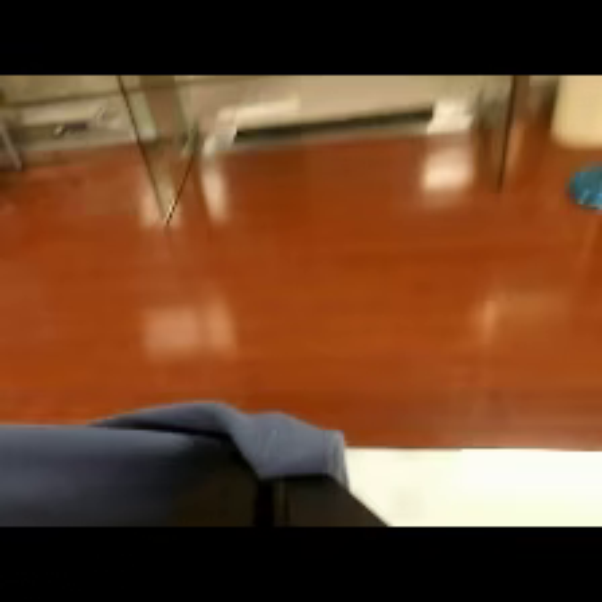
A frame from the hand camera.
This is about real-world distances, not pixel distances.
distance point [466, 503] to point [425, 501]: 4.8 centimetres
distance from point [434, 466] to point [557, 493]: 14.5 centimetres
point [541, 511] / point [554, 466] distance: 6.9 centimetres
lens-to-point [541, 511] distance: 73.4 centimetres
